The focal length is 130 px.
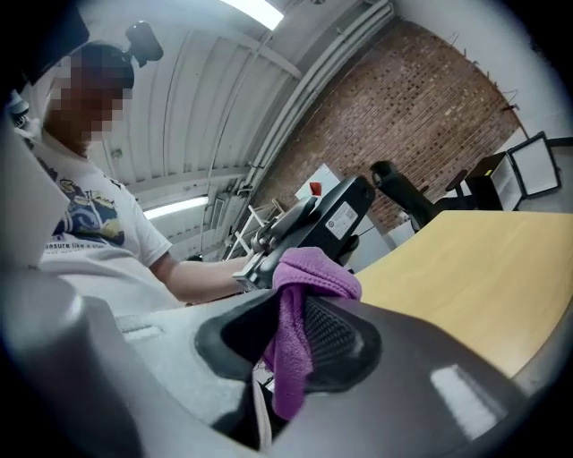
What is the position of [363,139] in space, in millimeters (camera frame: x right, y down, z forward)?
(918, -1106, 1419)

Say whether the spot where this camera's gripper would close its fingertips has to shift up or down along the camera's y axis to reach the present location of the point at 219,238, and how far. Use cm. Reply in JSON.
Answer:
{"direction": "down", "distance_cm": 31.2}

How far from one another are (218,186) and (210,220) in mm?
1228

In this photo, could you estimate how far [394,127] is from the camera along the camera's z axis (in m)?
1.139

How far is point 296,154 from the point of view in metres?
2.035

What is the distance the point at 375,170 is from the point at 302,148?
1.380 m

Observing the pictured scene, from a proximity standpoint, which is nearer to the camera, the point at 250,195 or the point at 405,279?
the point at 405,279

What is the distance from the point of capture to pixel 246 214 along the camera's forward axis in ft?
10.860

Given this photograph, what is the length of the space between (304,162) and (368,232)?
1.428 metres

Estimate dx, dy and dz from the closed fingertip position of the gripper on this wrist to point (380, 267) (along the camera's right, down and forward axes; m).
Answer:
(0.389, 0.114, 0.392)

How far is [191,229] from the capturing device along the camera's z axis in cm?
301.4

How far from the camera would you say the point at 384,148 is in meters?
1.305

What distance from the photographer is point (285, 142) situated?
2.076 m

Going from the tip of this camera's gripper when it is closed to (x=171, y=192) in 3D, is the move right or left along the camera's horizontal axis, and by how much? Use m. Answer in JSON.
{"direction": "left", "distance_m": 1.935}

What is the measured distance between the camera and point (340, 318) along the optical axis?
0.232 feet

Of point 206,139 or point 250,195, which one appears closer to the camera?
point 206,139

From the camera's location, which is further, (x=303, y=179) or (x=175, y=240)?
(x=175, y=240)

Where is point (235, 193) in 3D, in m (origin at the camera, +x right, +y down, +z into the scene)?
(-1.135, -0.709, 2.680)

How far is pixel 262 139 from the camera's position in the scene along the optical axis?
216.7 centimetres

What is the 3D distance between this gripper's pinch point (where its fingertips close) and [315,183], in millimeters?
1420

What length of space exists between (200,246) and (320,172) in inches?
166.56

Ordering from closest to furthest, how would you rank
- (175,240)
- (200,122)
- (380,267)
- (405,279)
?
(405,279) → (380,267) → (200,122) → (175,240)

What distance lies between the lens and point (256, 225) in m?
2.807

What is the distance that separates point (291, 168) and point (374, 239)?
1.684m

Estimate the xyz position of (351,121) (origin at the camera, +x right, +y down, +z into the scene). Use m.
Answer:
(0.790, -1.376, 1.402)

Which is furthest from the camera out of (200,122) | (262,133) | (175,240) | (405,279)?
(175,240)

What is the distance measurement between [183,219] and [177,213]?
293 millimetres
